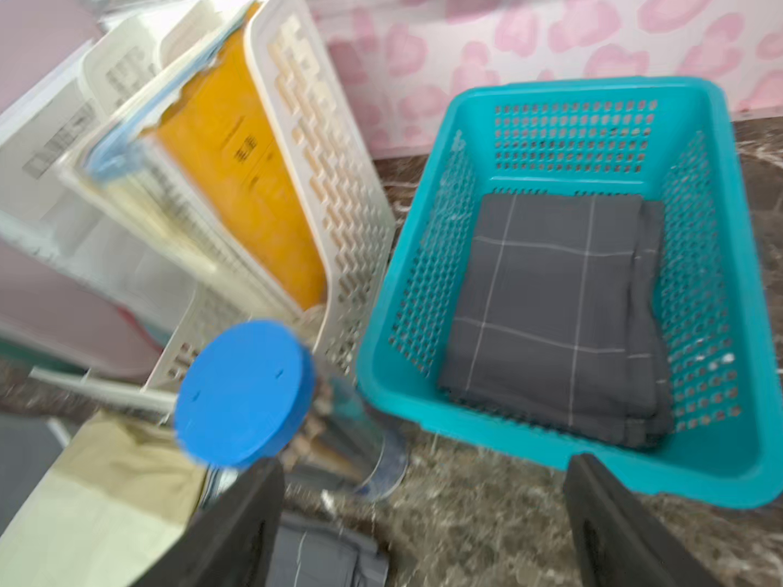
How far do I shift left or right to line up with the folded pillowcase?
12.0 centimetres to the right
